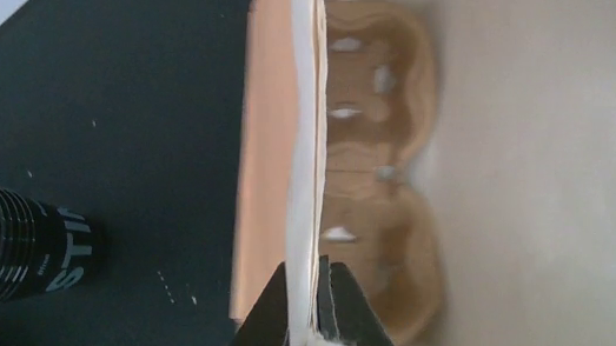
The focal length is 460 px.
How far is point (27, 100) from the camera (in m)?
0.495
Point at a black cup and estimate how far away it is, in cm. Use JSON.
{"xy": [5, 246], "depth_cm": 30.6}
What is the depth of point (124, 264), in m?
0.405
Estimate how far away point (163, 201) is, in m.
0.411
